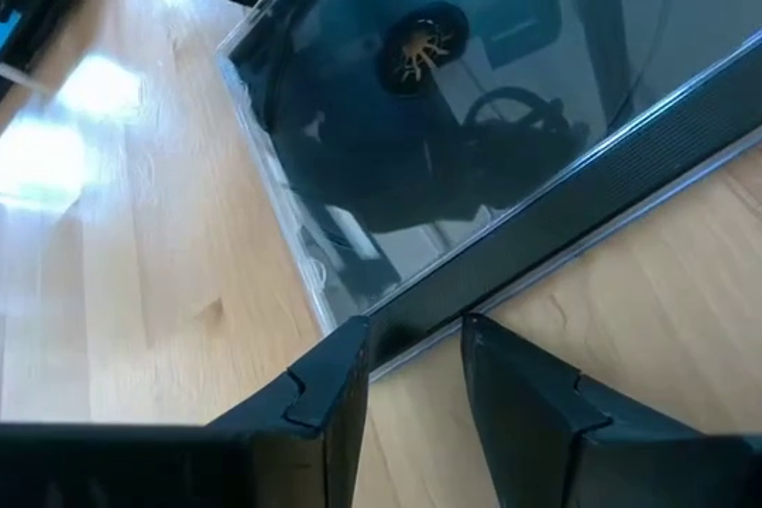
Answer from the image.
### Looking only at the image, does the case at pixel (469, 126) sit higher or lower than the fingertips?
higher

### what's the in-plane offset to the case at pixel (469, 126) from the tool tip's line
right 18 millimeters and up 47 millimeters

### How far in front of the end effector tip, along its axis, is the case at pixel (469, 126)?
30 millimeters

